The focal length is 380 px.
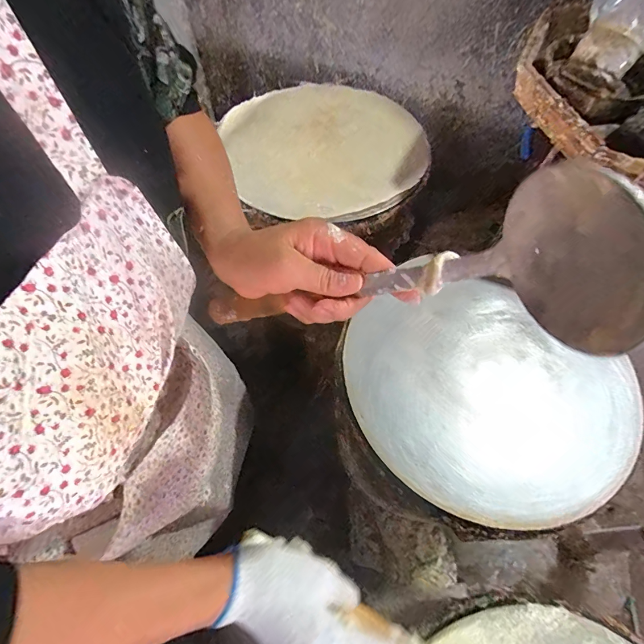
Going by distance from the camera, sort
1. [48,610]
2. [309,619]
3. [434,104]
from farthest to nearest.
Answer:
[434,104]
[309,619]
[48,610]

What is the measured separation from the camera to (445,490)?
0.44 m

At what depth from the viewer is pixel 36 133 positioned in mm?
198

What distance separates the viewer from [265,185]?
0.67 meters

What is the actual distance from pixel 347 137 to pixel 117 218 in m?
0.58

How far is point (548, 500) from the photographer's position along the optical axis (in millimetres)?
437

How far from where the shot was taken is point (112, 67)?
0.812 ft

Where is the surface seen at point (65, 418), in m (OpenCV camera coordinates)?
(-0.142, 0.054, 0.212)

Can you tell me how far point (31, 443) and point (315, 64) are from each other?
982 mm

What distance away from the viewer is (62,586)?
0.876ft

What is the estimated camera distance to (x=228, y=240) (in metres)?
0.30

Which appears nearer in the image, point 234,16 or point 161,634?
point 161,634

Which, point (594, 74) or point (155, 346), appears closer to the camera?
point (155, 346)

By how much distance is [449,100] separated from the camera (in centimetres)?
84.3

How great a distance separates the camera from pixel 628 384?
496 millimetres

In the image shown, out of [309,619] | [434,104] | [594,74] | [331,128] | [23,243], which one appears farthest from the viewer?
[434,104]

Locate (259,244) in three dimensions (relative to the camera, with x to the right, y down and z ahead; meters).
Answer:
(-0.047, -0.059, 0.288)

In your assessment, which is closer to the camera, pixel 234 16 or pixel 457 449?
pixel 457 449

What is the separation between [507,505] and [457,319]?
0.776 ft

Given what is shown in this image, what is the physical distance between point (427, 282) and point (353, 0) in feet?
2.64

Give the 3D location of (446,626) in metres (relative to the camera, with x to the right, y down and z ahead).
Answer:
(0.125, 0.304, 0.382)

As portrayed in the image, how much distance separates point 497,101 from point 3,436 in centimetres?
96.4

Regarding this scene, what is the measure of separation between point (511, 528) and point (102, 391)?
17.17 inches
